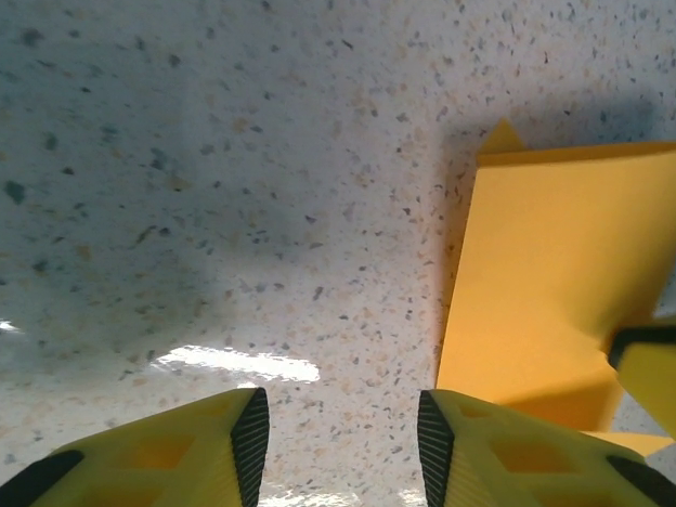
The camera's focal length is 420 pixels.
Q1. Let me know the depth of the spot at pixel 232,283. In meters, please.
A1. 0.108 meters

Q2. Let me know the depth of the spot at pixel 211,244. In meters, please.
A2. 0.103 meters

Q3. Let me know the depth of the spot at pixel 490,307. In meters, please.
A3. 0.143 meters

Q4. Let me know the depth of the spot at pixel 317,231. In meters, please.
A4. 0.114 meters

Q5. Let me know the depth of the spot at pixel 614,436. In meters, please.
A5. 0.238 meters

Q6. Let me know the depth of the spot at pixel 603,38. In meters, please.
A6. 0.140 meters

